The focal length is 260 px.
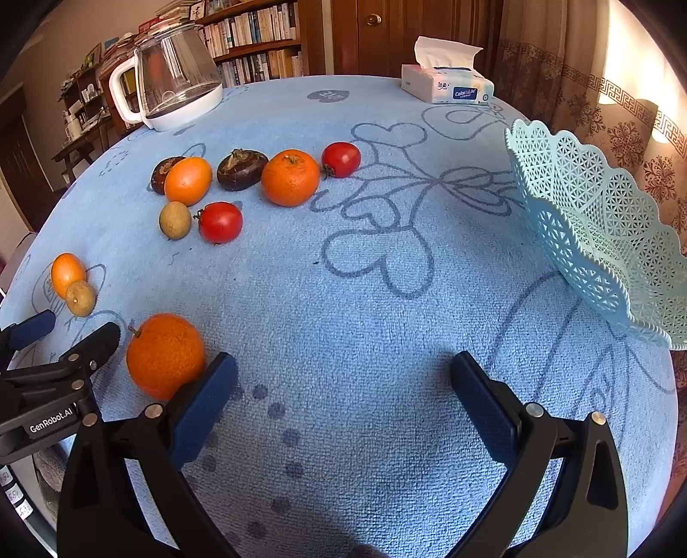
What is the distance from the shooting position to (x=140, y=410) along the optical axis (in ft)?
0.304

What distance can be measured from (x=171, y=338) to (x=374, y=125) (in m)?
0.260

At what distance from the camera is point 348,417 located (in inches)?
3.79

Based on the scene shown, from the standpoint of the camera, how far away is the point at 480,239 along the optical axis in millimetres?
147

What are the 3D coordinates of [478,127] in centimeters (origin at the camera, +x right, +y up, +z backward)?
(16.4, 18.4, -24.6)

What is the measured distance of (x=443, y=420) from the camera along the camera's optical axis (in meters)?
0.093

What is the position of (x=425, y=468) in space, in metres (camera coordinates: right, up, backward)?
(0.033, -0.074, -0.081)

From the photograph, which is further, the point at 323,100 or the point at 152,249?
the point at 323,100

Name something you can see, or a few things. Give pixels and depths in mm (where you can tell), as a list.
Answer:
- light blue basket (601, 241)
- desk (344, 301): 128 mm

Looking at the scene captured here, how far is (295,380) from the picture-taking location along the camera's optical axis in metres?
0.106

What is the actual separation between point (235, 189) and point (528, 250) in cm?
21.5

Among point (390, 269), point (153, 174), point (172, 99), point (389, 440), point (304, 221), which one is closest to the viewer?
point (389, 440)

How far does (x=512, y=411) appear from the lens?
6.1 centimetres

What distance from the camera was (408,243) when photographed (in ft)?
0.479

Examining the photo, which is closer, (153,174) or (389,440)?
(389,440)

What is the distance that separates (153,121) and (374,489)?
52.8cm

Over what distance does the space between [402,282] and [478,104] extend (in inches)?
15.03

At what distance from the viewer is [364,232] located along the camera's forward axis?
15.2cm
